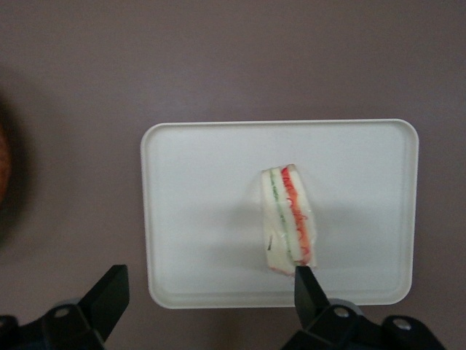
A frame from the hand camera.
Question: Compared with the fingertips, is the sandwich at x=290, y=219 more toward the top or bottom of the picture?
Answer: Top

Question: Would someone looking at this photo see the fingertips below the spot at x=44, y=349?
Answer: No

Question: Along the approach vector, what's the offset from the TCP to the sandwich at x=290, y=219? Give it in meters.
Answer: 0.215 meters

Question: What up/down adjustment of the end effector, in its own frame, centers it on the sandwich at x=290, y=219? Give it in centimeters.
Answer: Down 3.8 centimeters

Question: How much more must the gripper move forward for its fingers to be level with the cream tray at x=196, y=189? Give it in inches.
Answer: 9.5 inches

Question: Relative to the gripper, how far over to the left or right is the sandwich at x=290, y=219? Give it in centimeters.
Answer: Right 8.9 centimeters

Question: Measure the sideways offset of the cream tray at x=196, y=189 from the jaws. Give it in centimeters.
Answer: Left 4.0 centimeters

